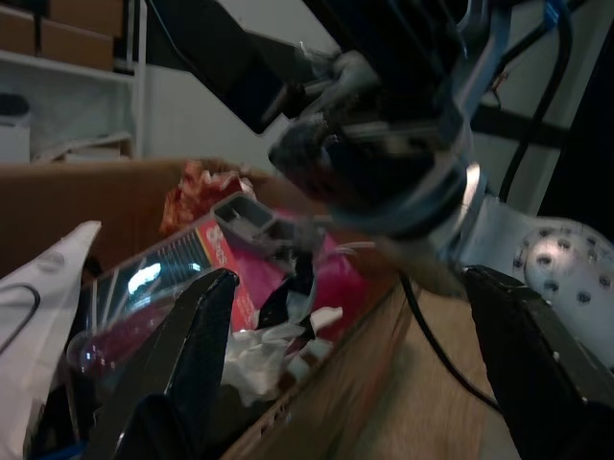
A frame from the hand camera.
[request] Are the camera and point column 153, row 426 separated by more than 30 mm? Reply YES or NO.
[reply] YES
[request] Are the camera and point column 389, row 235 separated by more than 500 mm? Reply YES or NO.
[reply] NO
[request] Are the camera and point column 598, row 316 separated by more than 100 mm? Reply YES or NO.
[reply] YES
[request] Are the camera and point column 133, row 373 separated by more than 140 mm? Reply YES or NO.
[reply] NO
